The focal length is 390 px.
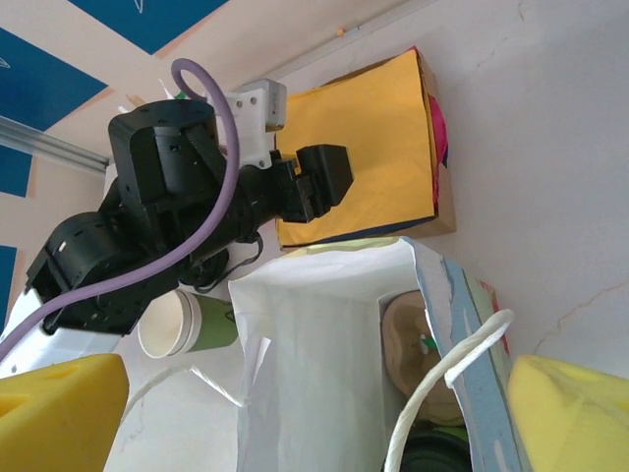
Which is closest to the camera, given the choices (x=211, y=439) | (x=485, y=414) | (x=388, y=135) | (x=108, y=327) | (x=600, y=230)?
(x=485, y=414)

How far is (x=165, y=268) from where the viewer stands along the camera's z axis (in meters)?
0.251

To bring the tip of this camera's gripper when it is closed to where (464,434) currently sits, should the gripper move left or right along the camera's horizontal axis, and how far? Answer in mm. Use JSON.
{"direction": "right", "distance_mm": 119}

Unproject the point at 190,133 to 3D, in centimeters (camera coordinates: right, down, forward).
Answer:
(-8.1, -6.7, 25.3)

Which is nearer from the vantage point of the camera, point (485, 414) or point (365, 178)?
point (485, 414)

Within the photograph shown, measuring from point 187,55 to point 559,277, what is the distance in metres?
0.620

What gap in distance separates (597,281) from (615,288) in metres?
0.014

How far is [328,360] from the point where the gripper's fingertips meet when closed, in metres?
0.232

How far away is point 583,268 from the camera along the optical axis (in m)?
0.354

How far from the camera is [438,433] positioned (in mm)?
292

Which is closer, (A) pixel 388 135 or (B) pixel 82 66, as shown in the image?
(A) pixel 388 135

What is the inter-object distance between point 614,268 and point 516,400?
1.095ft

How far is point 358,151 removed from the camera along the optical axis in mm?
457

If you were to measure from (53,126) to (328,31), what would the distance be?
60.9 centimetres

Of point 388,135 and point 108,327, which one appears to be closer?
point 108,327

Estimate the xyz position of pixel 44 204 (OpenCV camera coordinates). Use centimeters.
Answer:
(-58.3, -6.9, 83.2)

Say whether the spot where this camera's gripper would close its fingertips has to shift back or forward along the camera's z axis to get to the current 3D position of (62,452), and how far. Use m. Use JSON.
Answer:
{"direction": "back", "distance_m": 0.021}

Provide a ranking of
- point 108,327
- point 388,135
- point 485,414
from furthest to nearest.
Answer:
point 388,135, point 108,327, point 485,414

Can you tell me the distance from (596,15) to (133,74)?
2.191ft

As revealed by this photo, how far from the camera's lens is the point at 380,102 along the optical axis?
1.488 ft

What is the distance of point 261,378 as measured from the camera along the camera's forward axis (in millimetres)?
231

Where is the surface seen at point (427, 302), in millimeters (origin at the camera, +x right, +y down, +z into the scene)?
(50, 29, 170)

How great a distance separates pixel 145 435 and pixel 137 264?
1.689 ft

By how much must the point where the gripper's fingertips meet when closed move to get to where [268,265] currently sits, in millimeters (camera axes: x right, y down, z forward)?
(-27, -16, 129)

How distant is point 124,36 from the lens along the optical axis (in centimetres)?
59.0

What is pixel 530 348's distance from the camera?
1.196 feet

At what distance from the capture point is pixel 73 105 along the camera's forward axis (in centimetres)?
74.2
